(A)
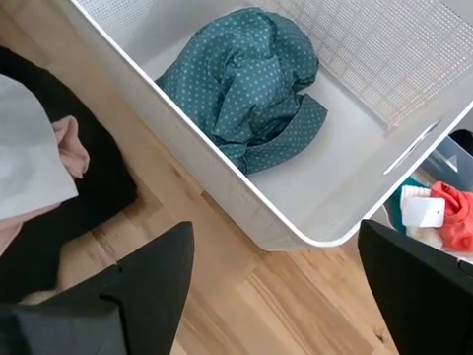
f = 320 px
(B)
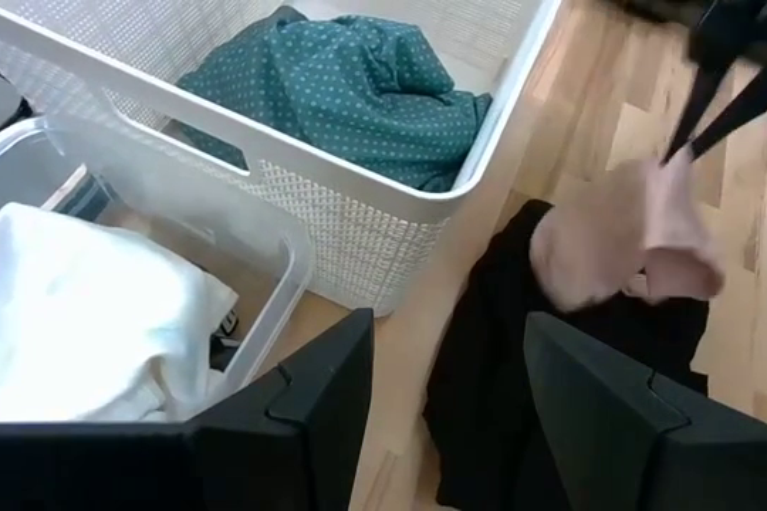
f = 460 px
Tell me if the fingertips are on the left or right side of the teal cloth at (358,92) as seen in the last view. right
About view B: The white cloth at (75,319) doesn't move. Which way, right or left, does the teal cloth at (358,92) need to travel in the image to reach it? left
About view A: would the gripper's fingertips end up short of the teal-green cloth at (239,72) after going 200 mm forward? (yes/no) Yes.
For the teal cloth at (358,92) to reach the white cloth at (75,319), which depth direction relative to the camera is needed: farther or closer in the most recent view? closer
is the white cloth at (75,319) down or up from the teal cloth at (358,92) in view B down
